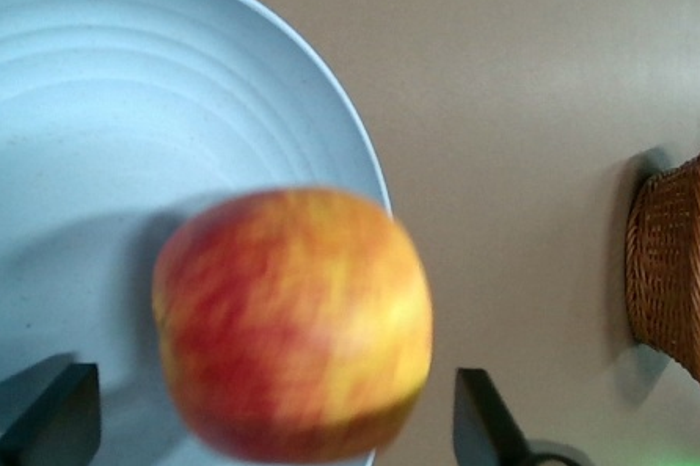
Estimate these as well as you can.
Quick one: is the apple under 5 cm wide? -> No
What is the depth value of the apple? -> 13 cm
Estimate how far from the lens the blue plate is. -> 15 cm
